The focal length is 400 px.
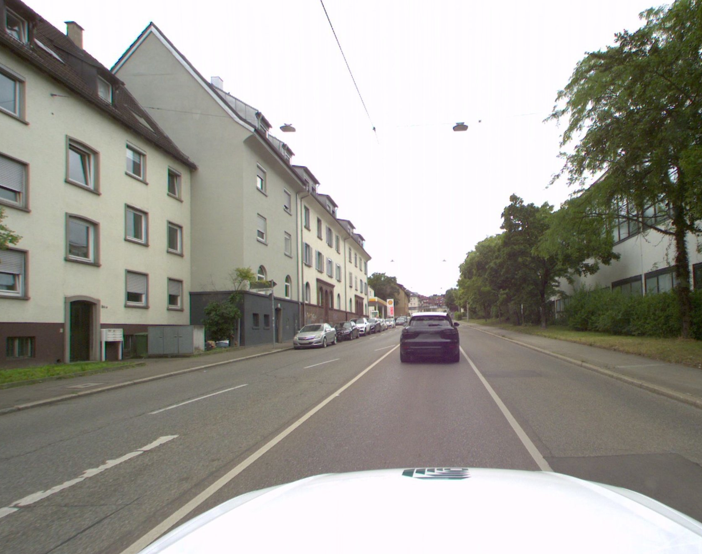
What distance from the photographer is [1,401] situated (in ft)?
32.5

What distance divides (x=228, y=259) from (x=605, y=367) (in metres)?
20.1

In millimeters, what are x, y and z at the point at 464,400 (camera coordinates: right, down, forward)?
(2008, 2160, 6753)

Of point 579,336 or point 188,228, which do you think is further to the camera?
point 188,228

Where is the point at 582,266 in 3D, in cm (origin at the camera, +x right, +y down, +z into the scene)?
(1716, -86, 2756)

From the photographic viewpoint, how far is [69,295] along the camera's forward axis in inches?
681

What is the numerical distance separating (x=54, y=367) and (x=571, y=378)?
16.2 m

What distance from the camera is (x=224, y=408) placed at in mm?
7641

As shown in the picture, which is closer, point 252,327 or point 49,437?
point 49,437

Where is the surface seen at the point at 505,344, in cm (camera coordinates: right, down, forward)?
(781, 336, 1917)

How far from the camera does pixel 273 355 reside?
19.2 m

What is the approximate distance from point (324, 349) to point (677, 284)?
16061 millimetres

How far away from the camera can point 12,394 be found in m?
10.6

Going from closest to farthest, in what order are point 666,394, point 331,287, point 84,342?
1. point 666,394
2. point 84,342
3. point 331,287

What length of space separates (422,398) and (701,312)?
12.0 metres

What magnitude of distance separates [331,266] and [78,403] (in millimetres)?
33423

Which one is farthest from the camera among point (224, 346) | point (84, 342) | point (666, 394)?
point (224, 346)

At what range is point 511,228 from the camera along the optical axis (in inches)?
1114

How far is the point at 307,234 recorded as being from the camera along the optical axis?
35446 mm

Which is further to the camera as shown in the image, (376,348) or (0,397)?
(376,348)

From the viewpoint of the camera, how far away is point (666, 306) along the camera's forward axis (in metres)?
13.7

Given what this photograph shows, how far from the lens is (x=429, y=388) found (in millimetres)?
8191

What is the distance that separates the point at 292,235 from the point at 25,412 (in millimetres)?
23817
